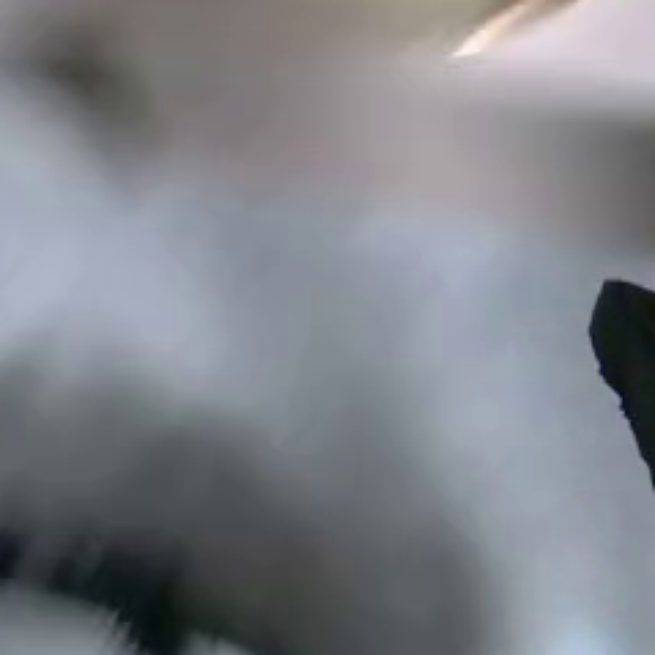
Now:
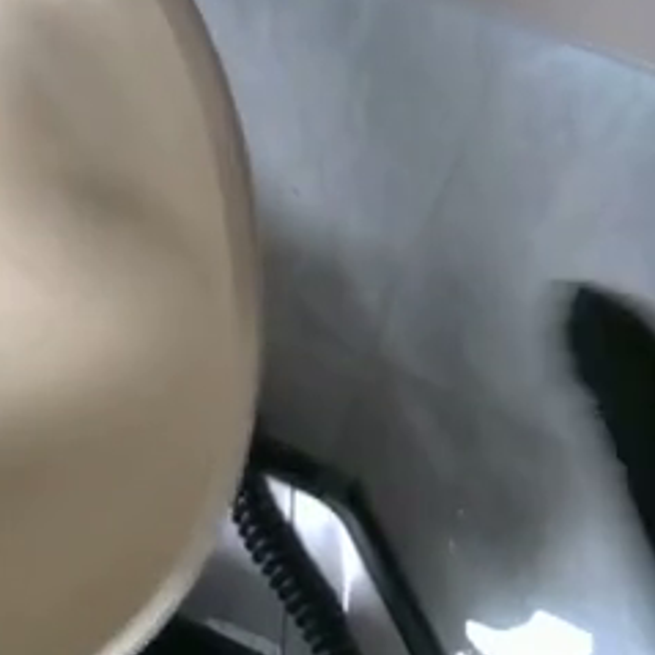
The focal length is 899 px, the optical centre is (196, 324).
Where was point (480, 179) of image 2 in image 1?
[350, 335]
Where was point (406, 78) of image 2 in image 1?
[265, 258]
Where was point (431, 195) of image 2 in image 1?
[310, 357]
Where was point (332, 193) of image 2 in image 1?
[222, 371]
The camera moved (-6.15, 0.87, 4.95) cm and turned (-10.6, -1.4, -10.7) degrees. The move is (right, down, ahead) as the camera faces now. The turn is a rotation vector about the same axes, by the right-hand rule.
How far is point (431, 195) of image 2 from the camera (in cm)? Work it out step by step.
In image 1: (310, 357)
Lens distortion: small
Without the rotation = (310, 357) rotated by (10.6, 1.4, 10.7) degrees = (341, 214)
Disparity in x = 341 - 431 = -90 px
Pixels from centre = 341 - 196 = 145 px
Depth = (focal length × move right - pixels from centre × move ahead) / disparity = (899 × (-6.15) - 145 × 4.95) / (-90) = (-5528.85 - 717.75) / (-90) = -6246.6 / (-90) = 69.4 cm
